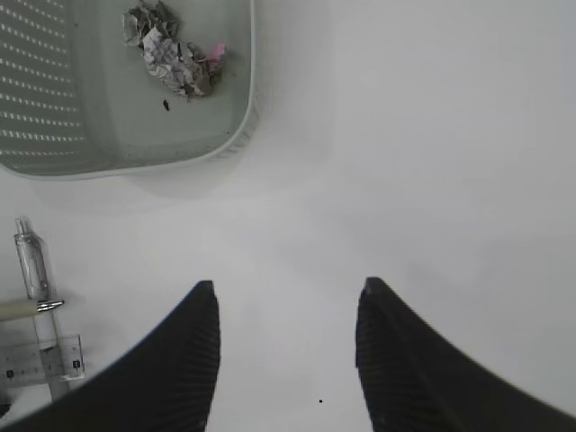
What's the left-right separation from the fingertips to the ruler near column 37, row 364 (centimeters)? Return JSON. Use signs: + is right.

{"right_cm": -17.5}

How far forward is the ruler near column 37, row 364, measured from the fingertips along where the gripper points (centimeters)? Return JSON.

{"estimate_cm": 14.5}

